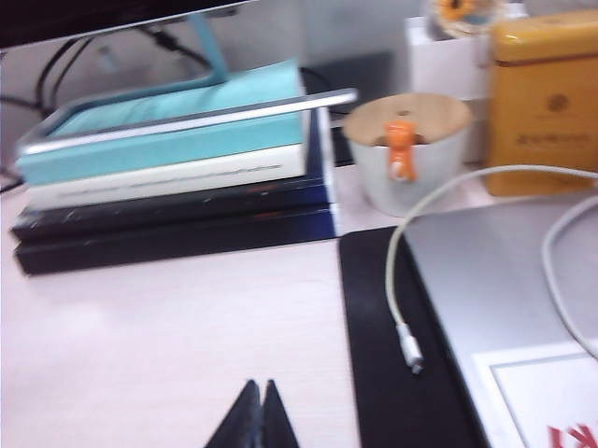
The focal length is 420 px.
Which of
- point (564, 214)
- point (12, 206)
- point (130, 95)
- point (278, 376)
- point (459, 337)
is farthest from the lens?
point (12, 206)

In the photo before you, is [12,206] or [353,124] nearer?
[353,124]

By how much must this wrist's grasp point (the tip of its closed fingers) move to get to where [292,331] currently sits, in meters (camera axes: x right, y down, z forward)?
(0.001, 0.038, 0.195)

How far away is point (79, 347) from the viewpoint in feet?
1.013

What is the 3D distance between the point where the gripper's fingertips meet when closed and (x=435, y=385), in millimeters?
172

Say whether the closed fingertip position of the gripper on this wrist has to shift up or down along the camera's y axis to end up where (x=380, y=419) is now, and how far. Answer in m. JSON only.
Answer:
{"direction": "down", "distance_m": 0.067}

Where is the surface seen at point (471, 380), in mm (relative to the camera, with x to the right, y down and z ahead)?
(84, 80, 216)

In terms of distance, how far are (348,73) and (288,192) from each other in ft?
0.940

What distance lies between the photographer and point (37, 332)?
329 mm

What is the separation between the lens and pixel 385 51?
1.822 ft

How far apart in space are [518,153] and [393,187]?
0.106 m

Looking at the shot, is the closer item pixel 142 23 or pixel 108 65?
pixel 142 23

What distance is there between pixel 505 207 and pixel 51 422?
0.341 m

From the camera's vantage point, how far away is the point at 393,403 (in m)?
0.233

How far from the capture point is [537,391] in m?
0.205

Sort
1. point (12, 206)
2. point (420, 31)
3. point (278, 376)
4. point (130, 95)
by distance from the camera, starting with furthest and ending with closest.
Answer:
point (12, 206) → point (130, 95) → point (420, 31) → point (278, 376)

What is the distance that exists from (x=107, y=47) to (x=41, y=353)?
337mm

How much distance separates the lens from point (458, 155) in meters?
0.345

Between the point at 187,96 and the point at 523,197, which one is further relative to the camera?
the point at 187,96

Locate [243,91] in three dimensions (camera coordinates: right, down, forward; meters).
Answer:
(-0.061, -0.131, 0.424)

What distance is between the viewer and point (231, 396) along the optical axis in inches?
10.11

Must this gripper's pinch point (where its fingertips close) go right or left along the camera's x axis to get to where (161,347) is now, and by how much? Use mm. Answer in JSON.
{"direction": "left", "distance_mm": 91}

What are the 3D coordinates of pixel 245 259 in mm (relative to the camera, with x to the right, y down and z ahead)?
(-51, 31, 365)

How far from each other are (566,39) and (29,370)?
1.446ft

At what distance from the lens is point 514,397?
0.672ft

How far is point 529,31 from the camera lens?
1.009 ft

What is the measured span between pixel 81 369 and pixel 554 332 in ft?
0.972
